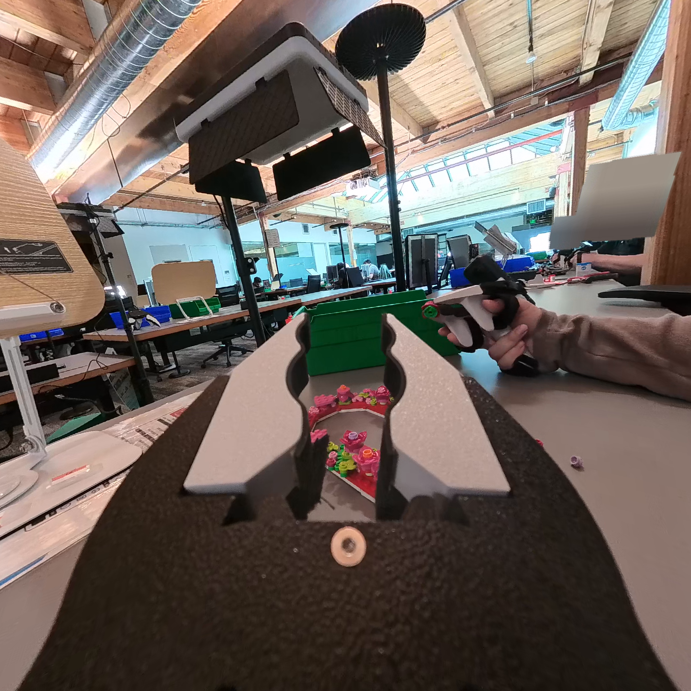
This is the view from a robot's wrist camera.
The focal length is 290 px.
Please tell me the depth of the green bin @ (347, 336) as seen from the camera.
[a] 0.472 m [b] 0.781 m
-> a
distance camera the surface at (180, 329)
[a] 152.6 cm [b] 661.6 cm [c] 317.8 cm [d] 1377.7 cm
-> a
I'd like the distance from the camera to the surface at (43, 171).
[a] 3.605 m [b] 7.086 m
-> a
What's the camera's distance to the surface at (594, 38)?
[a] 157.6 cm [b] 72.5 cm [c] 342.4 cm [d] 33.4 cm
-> c
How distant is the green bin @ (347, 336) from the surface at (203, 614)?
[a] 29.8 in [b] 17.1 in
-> b
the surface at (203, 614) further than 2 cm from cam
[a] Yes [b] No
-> a
